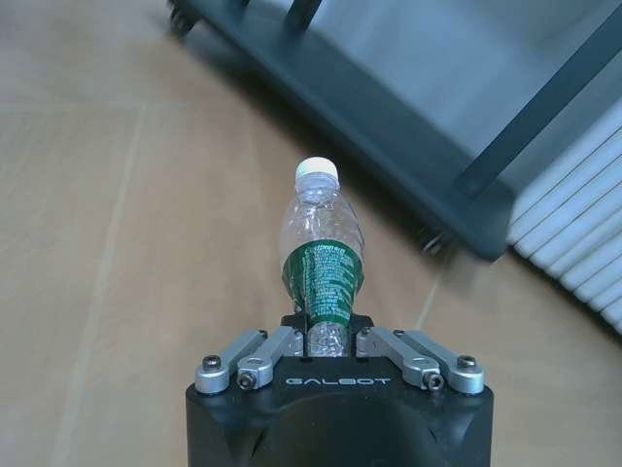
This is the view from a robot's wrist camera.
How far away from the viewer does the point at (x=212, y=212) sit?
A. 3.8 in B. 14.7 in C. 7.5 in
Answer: B
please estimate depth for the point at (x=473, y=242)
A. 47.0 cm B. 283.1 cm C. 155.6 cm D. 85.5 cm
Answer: A
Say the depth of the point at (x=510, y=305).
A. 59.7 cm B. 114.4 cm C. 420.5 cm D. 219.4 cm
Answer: A
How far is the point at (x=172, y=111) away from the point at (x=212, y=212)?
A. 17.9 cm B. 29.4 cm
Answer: A
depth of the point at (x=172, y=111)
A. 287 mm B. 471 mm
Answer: B
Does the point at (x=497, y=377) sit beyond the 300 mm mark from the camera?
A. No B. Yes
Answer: B
